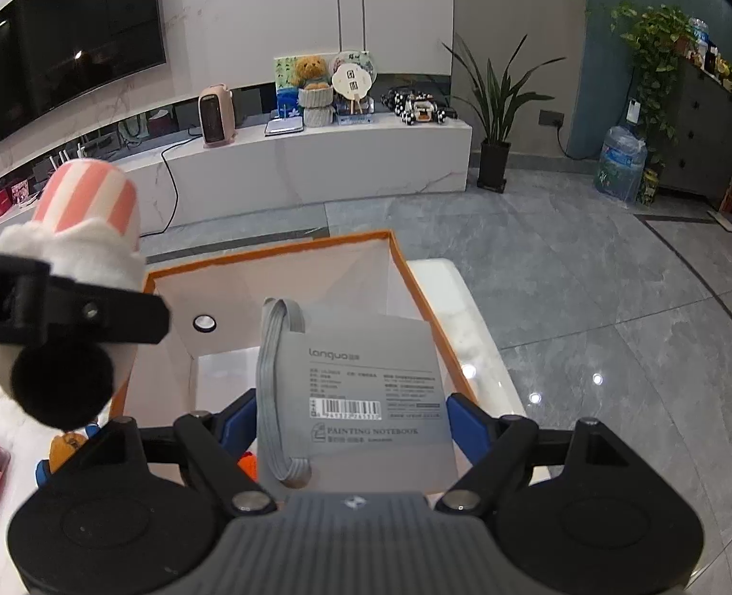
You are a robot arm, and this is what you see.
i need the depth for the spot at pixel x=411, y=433 121 mm
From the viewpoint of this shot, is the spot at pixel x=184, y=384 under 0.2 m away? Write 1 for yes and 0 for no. 0
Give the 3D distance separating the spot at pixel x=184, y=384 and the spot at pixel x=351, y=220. 1098 mm
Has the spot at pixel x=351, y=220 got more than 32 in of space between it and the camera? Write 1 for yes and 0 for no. 1
